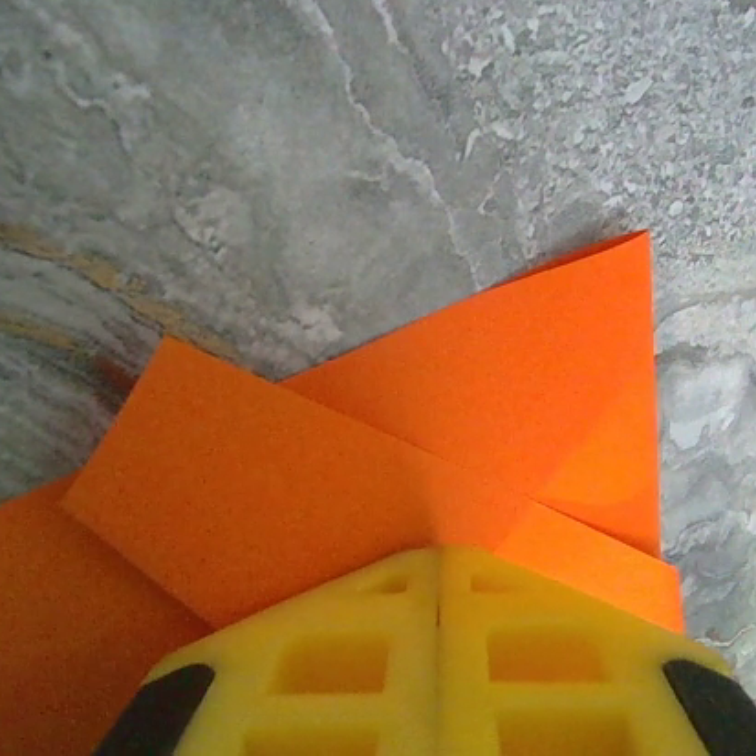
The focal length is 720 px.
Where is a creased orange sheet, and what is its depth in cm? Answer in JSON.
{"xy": [524, 381], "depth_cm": 9.4}
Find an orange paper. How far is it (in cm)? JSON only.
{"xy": [6, 636], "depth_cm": 6.2}
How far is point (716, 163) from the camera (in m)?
0.12
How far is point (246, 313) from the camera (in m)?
0.07
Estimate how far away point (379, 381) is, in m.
0.08
